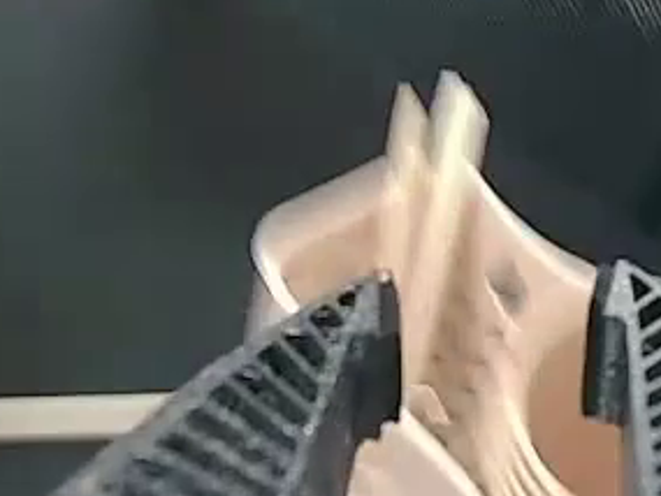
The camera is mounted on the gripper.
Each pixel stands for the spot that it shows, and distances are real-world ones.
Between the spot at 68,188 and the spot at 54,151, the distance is 2.3 centimeters.
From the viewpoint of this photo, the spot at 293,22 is 54.5 centimeters away.
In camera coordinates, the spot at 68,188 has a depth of 46.0 centimeters.
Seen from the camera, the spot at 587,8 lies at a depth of 61.0 centimeters.
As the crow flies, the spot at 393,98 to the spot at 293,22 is 7.1 centimeters.
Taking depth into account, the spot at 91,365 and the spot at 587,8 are 36.3 centimeters apart.
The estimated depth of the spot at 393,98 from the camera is 52.0 centimeters.
